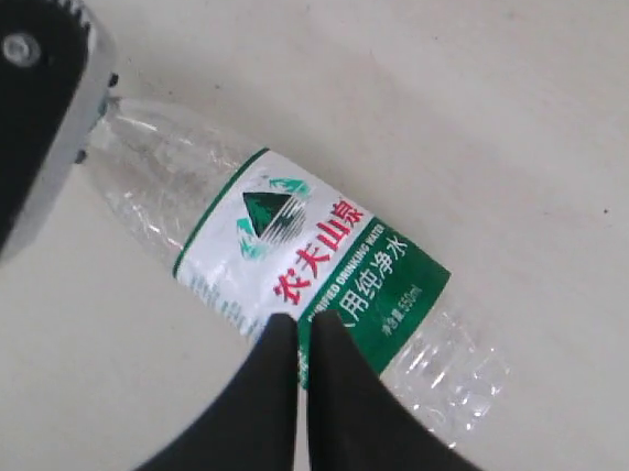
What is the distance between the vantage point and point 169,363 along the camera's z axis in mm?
284

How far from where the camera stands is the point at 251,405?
81mm

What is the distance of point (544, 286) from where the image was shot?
0.237 m

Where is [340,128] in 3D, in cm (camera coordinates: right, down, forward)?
(1.2, -5.0, 25.2)

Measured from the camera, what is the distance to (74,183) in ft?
0.947

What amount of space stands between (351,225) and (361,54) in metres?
0.087

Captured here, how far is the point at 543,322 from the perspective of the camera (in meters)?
0.239

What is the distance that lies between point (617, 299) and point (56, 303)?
274 mm

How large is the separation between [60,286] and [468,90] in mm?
233

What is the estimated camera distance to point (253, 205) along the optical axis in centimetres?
21.1

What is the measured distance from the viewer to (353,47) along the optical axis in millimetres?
247

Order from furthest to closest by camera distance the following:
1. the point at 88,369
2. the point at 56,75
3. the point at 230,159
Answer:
the point at 88,369 → the point at 230,159 → the point at 56,75

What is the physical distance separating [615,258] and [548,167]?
4.6 cm

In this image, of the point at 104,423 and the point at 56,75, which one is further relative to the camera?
the point at 104,423

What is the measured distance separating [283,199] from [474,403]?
127 millimetres

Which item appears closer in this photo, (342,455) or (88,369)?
(342,455)

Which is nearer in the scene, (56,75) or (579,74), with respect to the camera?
(56,75)

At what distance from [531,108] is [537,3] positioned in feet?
0.143

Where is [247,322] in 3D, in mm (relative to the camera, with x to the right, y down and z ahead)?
(-26, 34, 212)

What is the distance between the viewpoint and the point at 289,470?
2.62 inches

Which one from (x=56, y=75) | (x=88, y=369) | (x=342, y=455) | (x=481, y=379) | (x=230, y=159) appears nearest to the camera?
(x=342, y=455)

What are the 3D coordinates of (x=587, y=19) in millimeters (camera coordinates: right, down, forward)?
(112, -89, 223)

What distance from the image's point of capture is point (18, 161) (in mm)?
117
